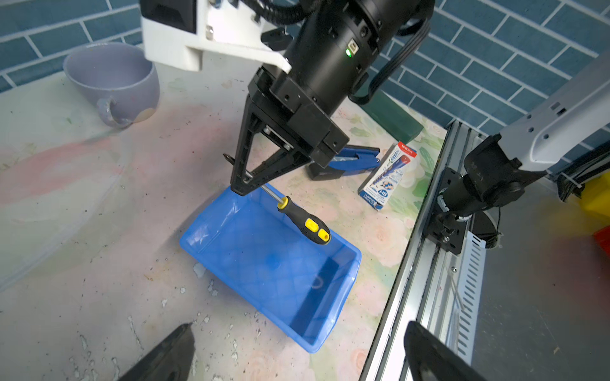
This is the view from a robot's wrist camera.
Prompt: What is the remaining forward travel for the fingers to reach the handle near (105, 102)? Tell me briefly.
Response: 27.5 cm.

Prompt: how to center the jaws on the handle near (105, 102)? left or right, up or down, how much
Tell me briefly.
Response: 27.4 cm left and 7.0 cm up in the tool frame.

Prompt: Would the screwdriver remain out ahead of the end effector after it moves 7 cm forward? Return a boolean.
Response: True

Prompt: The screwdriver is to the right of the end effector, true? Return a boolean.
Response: True

